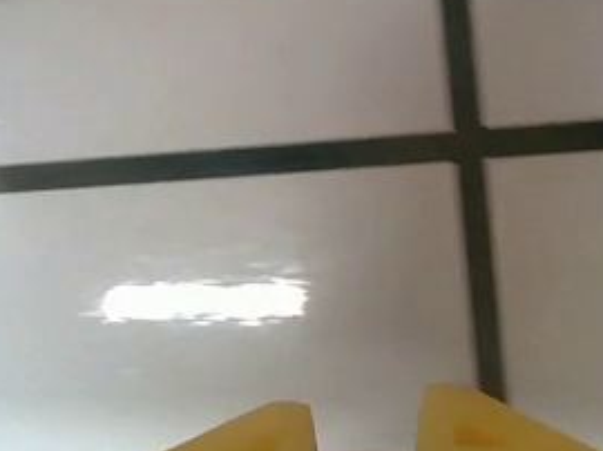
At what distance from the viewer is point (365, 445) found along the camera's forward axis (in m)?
0.12

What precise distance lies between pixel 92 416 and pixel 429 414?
0.07 metres

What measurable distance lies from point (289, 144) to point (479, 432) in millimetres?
46

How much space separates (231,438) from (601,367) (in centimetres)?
5.4

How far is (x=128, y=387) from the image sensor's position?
13.1cm

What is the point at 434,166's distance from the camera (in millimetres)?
110

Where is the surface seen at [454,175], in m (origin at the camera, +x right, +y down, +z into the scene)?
(0.019, -0.006, 0.110)

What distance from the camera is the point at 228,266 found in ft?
0.40

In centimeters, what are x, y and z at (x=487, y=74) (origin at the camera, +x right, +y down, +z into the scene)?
(2.3, -1.8, 10.5)

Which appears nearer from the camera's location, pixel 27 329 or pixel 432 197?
pixel 432 197

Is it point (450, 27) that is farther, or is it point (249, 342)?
point (249, 342)

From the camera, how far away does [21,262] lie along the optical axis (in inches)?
5.06

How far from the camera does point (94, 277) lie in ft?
0.42

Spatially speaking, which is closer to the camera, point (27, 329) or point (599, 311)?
point (599, 311)

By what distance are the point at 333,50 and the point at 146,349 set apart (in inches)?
2.00

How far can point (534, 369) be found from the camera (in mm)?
116

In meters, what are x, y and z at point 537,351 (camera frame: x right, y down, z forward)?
(0.031, 0.016, 0.115)

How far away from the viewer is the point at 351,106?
110 millimetres

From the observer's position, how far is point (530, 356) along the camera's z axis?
116 mm
